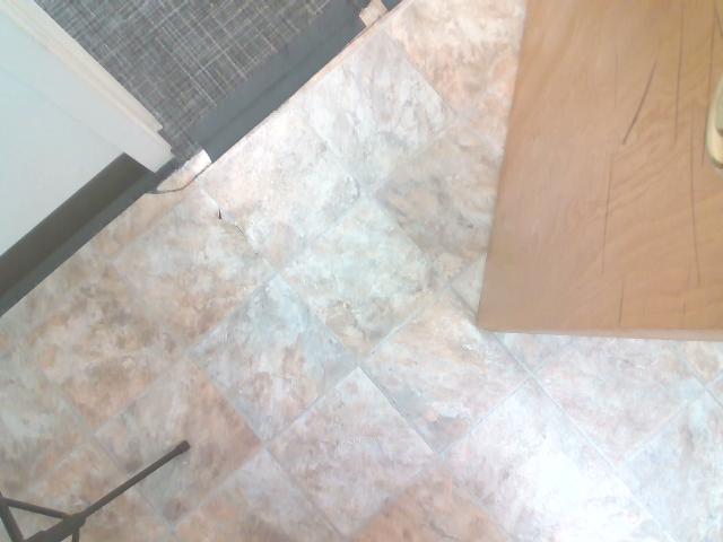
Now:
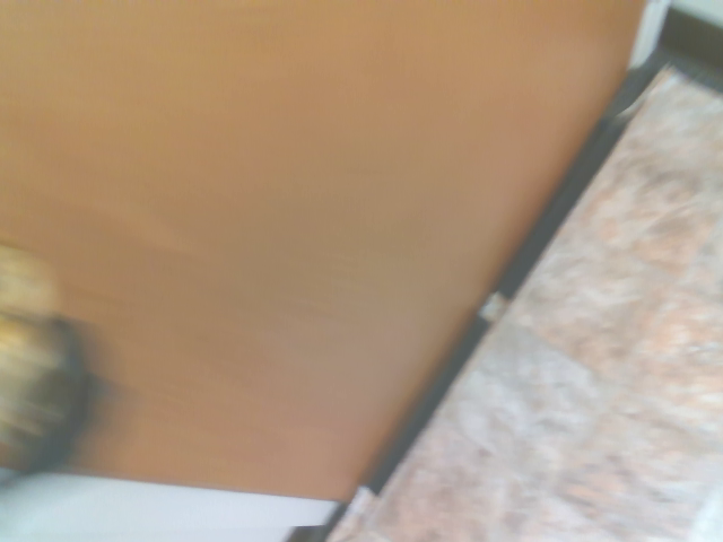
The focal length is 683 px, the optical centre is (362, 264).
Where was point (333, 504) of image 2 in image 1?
[173, 156]
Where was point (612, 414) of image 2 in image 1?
[448, 136]
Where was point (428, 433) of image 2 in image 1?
[278, 111]
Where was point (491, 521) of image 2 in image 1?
[313, 200]
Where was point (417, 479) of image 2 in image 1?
[256, 149]
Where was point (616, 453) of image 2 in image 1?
[439, 169]
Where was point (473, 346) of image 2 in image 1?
[344, 41]
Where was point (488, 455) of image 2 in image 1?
[327, 144]
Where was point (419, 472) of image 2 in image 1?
[260, 144]
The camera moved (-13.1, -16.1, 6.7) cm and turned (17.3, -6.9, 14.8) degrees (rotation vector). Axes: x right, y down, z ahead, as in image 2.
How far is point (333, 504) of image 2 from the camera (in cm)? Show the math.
In image 1: (173, 156)
Lens distortion: small
Without the rotation = (173, 156) rotated by (-17.3, 6.9, -14.8) degrees = (263, 403)
Parallax in y = 403 - 504 = -101 px
Pixels from centre = 403 - 264 = 139 px
Depth = (focal length * move down - pixels from centre * move ahead) / parallax = (683 * (-16.1) - 139 * 6.7) / (-101) = (-10996.3 - 931.3) / (-101) = -11927.6 / (-101) = 118.1 cm
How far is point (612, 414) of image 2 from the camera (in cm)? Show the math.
In image 1: (448, 136)
Lens distortion: small
Without the rotation = (448, 136) rotated by (-17.3, 6.9, -14.8) degrees = (522, 313)
Parallax in y = 313 - 414 = -101 px
Pixels from centre = 313 - 264 = 49 px
Depth = (focal length * move down - pixels from centre * move ahead) / parallax = (683 * (-16.1) - 49 * 6.7) / (-101) = (-10996.3 - 328.3) / (-101) = -11324.6 / (-101) = 112.1 cm
